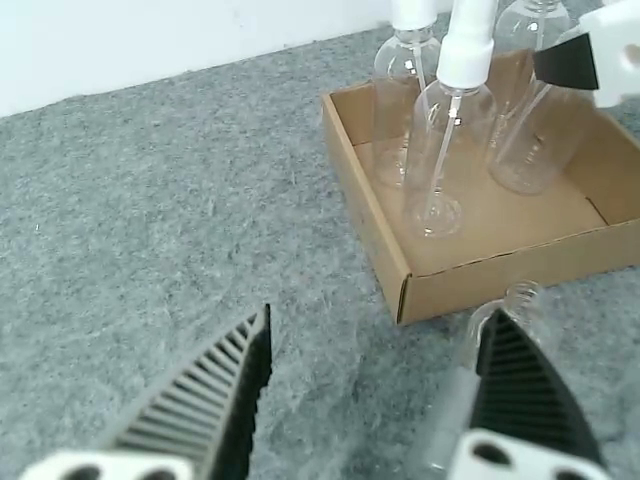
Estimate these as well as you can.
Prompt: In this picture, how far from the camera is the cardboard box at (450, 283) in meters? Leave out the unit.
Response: 0.250

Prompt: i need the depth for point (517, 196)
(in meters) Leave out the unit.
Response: 0.332

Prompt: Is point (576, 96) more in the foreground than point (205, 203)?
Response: Yes.

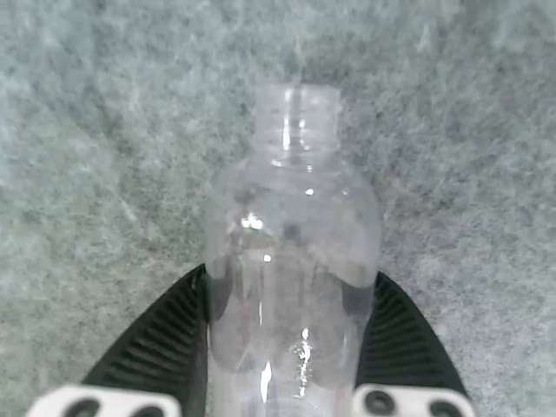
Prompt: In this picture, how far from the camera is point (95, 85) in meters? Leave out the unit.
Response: 0.108

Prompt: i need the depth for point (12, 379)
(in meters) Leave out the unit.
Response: 0.137

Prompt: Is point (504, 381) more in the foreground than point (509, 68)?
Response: No.

